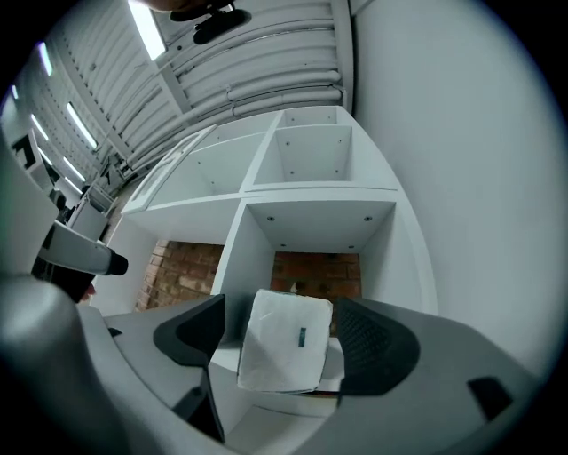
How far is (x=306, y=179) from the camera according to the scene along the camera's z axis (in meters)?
0.56

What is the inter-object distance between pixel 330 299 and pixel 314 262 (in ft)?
0.44

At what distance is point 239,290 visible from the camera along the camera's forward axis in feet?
0.68

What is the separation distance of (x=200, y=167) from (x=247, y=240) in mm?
548

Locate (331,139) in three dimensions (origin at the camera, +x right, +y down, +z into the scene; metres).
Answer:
(0.164, -0.304, 0.393)

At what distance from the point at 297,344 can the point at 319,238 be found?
9.38 inches

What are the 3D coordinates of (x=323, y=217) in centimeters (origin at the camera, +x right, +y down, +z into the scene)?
(7.3, -2.2, 23.7)

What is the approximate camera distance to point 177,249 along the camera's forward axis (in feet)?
2.01

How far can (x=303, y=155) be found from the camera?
462 mm

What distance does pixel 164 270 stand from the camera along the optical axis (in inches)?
22.09

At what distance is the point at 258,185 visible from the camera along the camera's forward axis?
25.0cm

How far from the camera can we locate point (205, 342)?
0.180 ft

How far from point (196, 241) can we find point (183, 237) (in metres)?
0.07

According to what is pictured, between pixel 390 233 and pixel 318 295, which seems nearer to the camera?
pixel 390 233

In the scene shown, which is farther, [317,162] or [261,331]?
[317,162]

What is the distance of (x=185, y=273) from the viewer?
1.737 feet

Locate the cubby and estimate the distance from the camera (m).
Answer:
(319, 222), 0.252 m

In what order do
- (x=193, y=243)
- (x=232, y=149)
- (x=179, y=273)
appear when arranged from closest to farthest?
(x=232, y=149)
(x=179, y=273)
(x=193, y=243)
